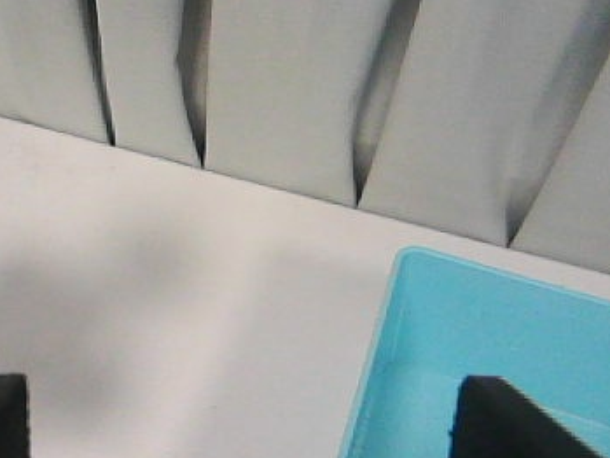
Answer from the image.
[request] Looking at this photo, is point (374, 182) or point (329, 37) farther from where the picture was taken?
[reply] point (374, 182)
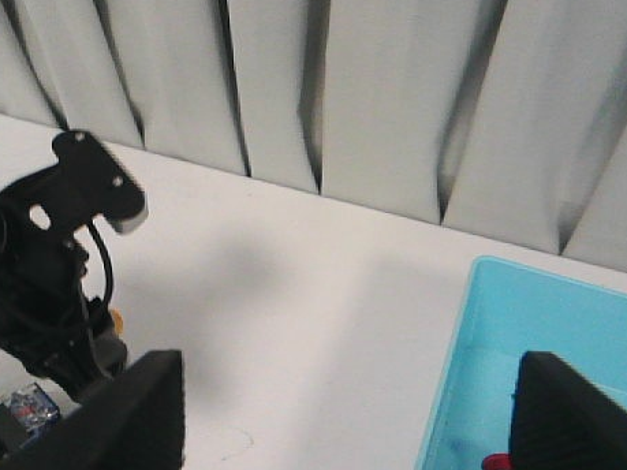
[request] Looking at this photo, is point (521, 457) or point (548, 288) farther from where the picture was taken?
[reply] point (548, 288)
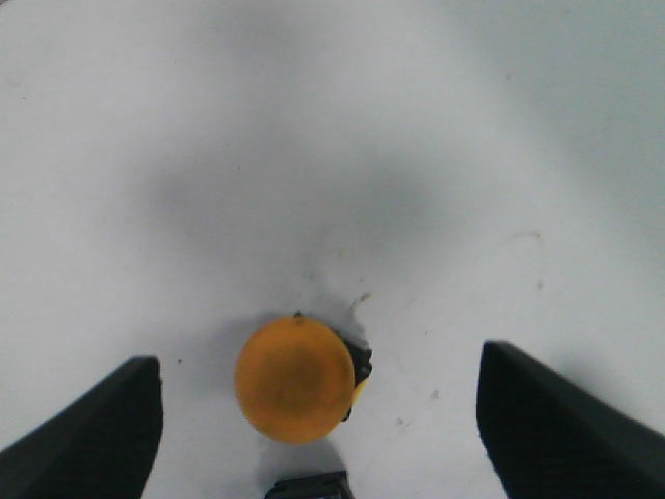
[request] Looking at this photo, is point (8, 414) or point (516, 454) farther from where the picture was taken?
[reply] point (8, 414)
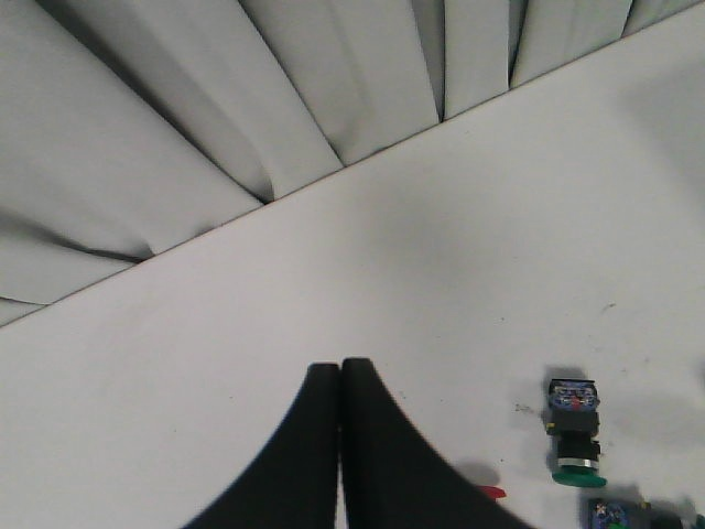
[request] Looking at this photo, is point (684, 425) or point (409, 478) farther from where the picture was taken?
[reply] point (684, 425)
